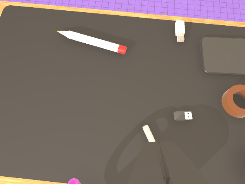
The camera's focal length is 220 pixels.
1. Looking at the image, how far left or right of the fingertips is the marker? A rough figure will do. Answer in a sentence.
The side-to-side move that centers the gripper on the marker is 0.07 m to the left.
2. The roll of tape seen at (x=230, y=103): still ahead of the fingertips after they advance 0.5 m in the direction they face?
No.
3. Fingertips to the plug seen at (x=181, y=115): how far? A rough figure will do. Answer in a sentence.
The plug seen at (x=181, y=115) is located 0.25 m from the end effector's fingertips.
